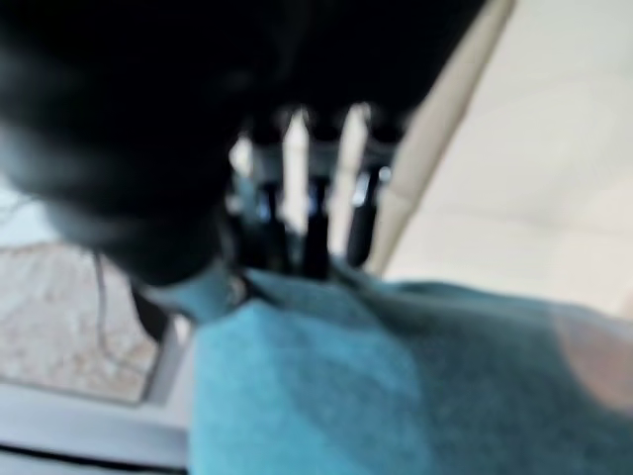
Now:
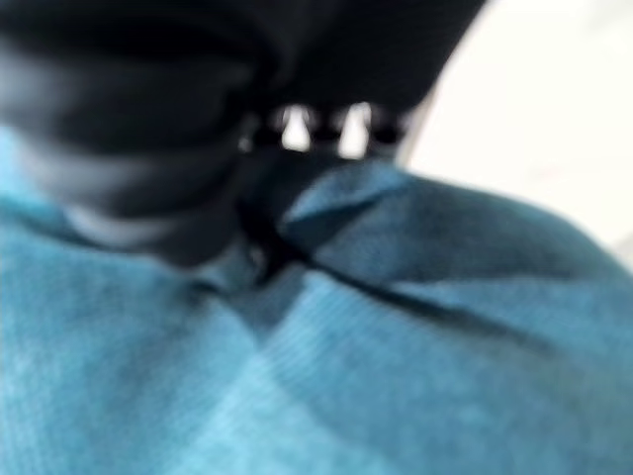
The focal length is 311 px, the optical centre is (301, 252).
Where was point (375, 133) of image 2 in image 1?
on the gripper
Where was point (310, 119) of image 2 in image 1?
on the gripper
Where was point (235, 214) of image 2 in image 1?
on the gripper
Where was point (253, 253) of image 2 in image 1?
on the gripper
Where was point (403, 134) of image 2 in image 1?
on the gripper
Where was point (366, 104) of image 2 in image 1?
on the gripper
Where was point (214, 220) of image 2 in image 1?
on the gripper
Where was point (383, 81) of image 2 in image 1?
on the gripper
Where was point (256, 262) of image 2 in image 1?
on the gripper
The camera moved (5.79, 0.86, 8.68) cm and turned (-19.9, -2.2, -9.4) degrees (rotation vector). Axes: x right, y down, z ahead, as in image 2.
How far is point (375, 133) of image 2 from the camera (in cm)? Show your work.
Same point in image 1: it moves with the camera, so can't triangulate
Depth ~ 9.7 cm
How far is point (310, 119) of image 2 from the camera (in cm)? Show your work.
Same point in image 1: it moves with the camera, so can't triangulate
Depth ~ 8.4 cm
